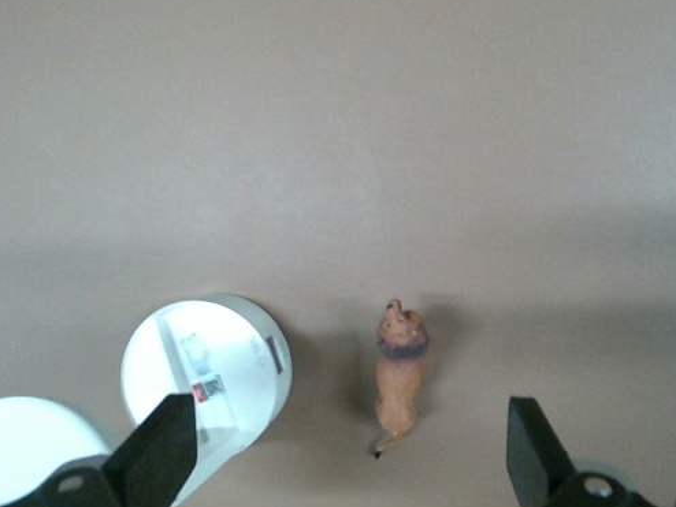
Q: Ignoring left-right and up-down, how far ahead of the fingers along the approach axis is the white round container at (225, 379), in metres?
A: Estimated 0.207 metres.
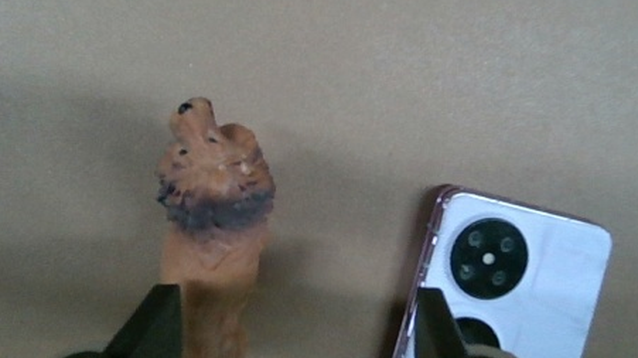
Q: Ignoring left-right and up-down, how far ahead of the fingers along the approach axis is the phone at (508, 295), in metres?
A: Estimated 0.044 metres.
